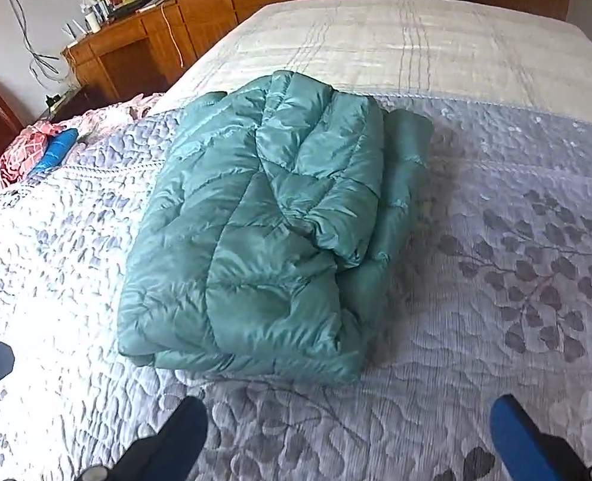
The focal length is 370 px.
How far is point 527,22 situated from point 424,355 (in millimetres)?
1152

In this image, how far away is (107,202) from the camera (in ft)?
1.488

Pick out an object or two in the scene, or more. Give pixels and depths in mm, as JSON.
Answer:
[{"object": "pale plaid sheet", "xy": [408, 42], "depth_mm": 723}]

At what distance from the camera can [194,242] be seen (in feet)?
0.764

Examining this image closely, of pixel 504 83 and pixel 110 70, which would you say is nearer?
pixel 504 83

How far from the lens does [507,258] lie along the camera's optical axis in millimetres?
275

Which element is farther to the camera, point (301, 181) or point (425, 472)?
point (301, 181)

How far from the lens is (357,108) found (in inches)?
11.42

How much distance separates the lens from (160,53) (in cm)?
241.3

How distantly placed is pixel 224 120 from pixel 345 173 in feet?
0.412

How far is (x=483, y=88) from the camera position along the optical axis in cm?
55.9

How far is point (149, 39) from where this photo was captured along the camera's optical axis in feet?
7.647

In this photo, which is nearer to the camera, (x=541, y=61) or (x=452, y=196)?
(x=452, y=196)

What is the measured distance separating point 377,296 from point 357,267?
0.023m

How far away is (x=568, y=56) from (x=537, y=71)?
0.207 m

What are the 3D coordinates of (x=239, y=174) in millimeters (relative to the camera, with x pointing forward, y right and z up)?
(267, -43, 49)

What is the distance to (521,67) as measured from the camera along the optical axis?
614 millimetres

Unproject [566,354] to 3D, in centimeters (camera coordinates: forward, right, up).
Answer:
(21.2, 20.4, -8.0)
